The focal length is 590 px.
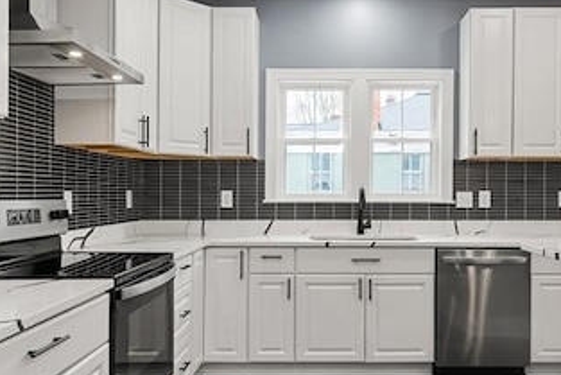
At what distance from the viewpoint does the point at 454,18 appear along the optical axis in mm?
4158

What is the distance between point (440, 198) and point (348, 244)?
0.94 metres

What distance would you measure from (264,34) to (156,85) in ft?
3.52

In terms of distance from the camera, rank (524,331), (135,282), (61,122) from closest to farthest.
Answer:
(135,282) → (61,122) → (524,331)

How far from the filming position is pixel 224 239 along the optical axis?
12.5ft

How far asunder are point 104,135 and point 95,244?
782 mm

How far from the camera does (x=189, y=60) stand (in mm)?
3788

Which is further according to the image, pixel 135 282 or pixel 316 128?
pixel 316 128

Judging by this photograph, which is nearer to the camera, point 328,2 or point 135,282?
point 135,282

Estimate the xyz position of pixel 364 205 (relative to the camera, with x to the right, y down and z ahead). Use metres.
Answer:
(0.60, 0.13, 4.16)

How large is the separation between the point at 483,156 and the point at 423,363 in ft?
4.64

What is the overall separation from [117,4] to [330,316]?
2.19m

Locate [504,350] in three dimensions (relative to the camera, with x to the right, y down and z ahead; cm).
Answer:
(141, 102, 365)

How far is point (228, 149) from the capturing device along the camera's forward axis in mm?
4021

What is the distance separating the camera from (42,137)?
289cm

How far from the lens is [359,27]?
4.20 metres

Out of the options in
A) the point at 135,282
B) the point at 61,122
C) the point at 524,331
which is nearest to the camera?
the point at 135,282

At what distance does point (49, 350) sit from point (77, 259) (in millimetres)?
1043

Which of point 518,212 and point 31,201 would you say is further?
point 518,212

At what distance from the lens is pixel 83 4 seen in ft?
9.33

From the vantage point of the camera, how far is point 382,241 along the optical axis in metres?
3.65

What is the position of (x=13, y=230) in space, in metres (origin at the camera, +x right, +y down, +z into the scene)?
(-1.06, 0.17, 2.40)

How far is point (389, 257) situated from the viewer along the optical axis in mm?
3683
